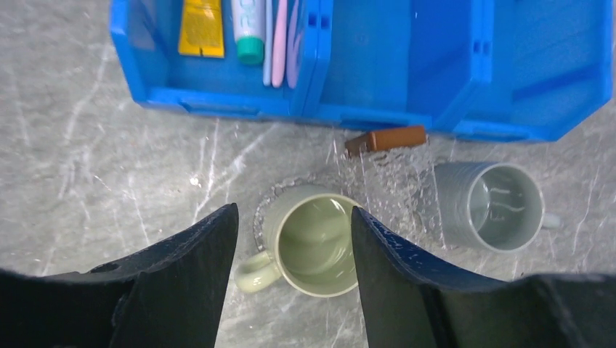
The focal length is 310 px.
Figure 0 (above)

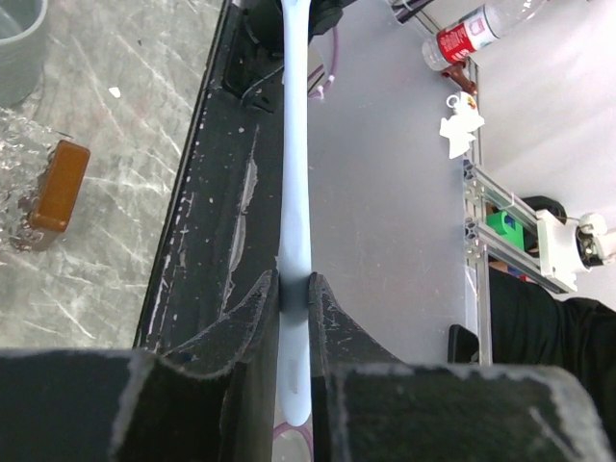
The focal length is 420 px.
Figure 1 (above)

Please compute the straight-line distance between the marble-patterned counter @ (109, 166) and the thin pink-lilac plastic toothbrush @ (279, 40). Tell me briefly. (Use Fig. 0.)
It's about 22.4 cm.

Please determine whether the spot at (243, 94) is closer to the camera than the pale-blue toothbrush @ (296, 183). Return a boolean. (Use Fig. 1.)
False

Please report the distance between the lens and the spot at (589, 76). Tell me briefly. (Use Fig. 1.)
Close to 112.0 cm.

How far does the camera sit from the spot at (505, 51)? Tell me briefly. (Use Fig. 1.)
Looks like 104.9 cm.

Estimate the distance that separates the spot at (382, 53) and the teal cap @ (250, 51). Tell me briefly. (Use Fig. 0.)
The distance is about 16.4 cm.

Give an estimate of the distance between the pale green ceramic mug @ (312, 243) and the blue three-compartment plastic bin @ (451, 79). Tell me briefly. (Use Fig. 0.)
Looks like 22.4 cm.

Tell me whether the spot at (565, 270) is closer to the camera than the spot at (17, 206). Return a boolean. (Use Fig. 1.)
False

